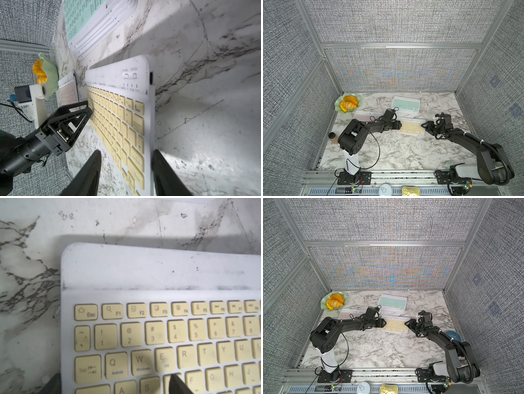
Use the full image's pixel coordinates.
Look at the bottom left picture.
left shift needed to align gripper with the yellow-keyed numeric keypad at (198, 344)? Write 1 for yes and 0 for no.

0

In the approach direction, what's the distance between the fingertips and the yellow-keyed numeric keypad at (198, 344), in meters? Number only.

0.013

